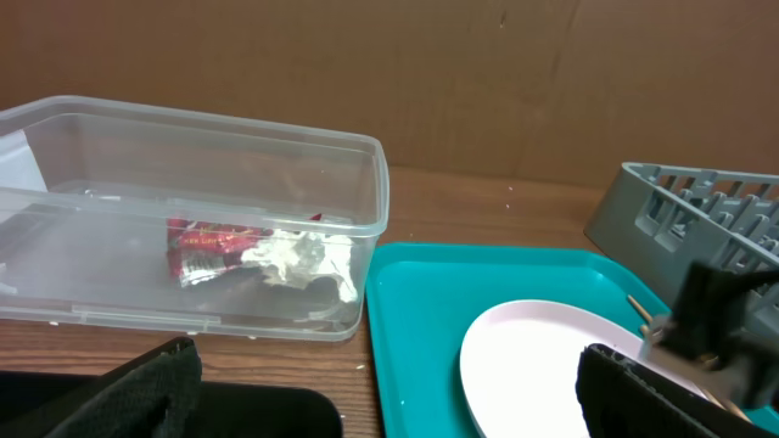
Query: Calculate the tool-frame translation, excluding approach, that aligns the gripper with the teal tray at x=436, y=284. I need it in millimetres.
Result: 44 mm right; 152 mm down
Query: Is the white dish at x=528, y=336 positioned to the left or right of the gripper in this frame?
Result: right
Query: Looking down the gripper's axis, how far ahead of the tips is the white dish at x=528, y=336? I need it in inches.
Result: roughly 7.2 in
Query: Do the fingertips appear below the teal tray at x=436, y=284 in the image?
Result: yes
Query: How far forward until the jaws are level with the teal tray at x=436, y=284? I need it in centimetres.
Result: roughly 24.7 cm
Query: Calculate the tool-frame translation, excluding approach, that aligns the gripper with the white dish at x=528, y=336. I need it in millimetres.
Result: 116 mm right; 161 mm down
